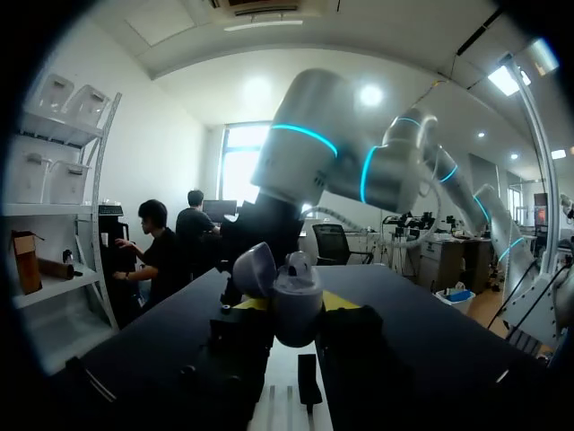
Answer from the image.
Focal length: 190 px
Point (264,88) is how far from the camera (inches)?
80.6 inches
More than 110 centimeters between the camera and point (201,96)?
Yep
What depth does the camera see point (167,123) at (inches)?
73.6 inches
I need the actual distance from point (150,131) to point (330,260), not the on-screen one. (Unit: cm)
254.1 centimeters
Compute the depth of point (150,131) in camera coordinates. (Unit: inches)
62.4 inches
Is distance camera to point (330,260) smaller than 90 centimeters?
Nope
